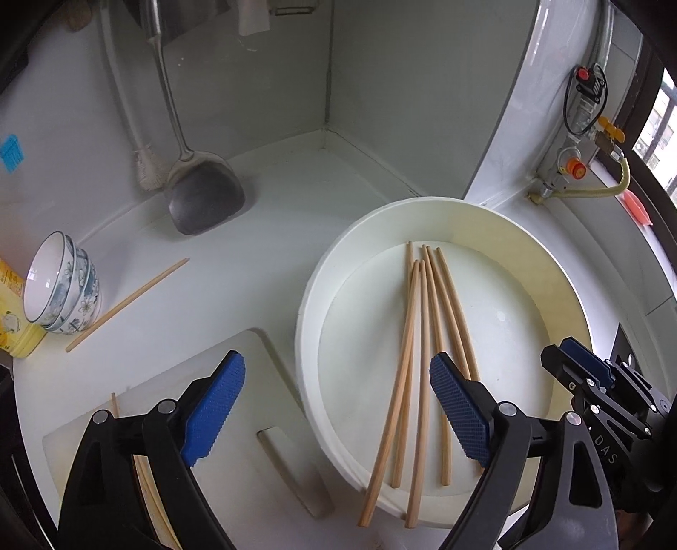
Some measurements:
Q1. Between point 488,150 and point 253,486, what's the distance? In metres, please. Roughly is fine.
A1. ~0.37m

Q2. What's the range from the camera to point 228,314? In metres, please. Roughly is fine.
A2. ~0.25m

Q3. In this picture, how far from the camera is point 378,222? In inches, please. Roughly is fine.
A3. ~9in

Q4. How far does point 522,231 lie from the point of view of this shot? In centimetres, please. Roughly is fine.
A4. ~23cm

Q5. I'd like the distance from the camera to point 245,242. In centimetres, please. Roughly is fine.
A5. ~30cm

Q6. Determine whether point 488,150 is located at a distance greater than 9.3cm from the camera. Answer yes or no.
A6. yes

